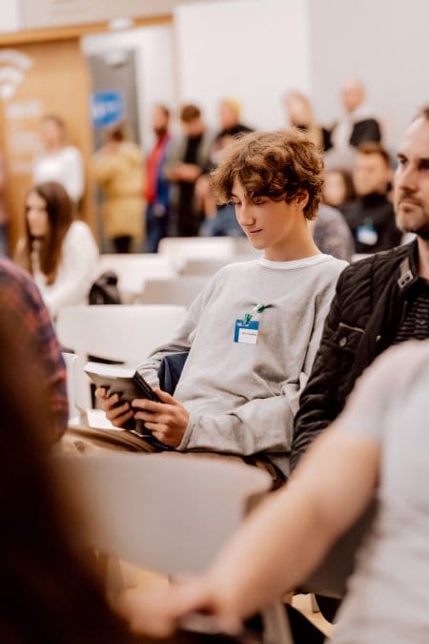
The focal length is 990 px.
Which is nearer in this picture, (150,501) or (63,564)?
(63,564)

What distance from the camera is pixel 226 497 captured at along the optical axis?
4.57ft

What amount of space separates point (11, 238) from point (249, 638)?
1044 centimetres

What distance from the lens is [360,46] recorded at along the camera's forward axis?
27.8ft

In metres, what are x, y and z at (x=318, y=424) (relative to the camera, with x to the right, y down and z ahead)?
(0.22, 0.21, 2.04)

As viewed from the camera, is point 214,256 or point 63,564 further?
point 214,256

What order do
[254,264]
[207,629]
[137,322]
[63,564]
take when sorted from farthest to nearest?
[137,322] → [254,264] → [207,629] → [63,564]

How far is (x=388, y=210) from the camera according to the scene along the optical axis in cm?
595

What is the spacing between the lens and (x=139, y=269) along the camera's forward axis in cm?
521

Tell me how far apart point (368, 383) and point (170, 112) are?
30.3 ft

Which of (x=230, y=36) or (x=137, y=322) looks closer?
(x=137, y=322)

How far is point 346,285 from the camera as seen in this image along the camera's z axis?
2123 millimetres

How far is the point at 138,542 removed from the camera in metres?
1.52

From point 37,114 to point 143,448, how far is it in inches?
354

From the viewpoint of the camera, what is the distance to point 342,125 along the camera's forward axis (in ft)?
27.0

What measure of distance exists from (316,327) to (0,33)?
8.85 m

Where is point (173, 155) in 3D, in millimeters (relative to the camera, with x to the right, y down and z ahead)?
(-389, -1565, 9258)

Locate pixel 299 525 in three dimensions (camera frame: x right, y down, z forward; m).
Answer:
(0.10, 0.25, 1.19)

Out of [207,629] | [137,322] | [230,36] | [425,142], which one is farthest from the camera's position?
[230,36]

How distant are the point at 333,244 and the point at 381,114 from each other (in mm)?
4924

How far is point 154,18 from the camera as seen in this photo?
31.7ft

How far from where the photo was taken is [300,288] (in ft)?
7.89

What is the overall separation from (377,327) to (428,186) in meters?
0.30
